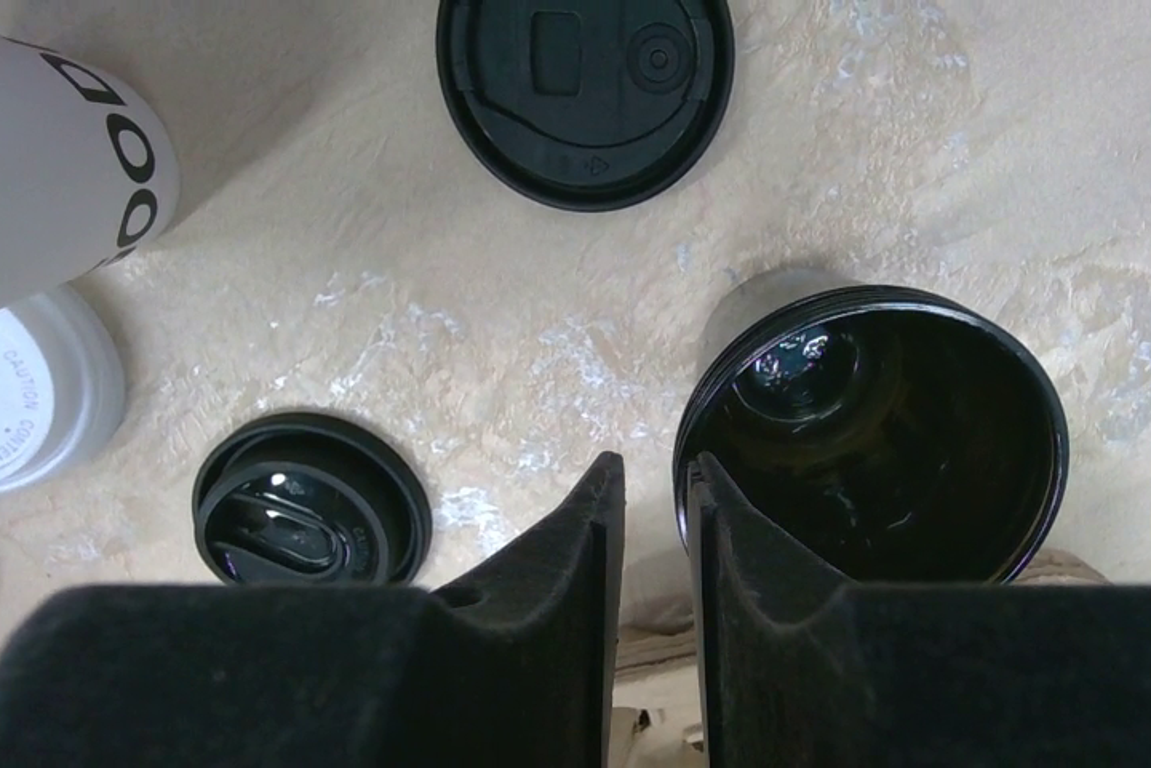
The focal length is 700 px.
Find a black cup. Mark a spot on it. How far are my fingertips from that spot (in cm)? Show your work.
Where the fingertips would meet: pixel (655, 466), depth ≈ 15.0 cm
Black cup: pixel (873, 412), depth ≈ 22.8 cm
Forward = object depth - fingertip depth = 22.8 - 15.0 = 7.8 cm
Right of the fingertips ≈ 7.1 cm
Down from the fingertips ≈ -1.0 cm
Distance = sqrt(forward^2 + right^2 + down^2) = sqrt(7.8^2 + 7.1^2 + (-1.0)^2) = 10.6 cm
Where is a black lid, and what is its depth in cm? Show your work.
Position in the image: (587, 80)
Edges: (448, 105), (724, 105)
Size in pixels = 724 - 448 = 276 px
Physical size ≈ 8.2 cm
Depth = focal length * physical size / size in pixels = 700 * 8.2 / 276 = 20.8 cm
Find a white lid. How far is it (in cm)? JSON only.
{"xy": [45, 356], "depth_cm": 22.3}
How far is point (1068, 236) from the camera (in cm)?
24.3
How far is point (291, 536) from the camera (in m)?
0.259
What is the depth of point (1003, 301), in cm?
25.1
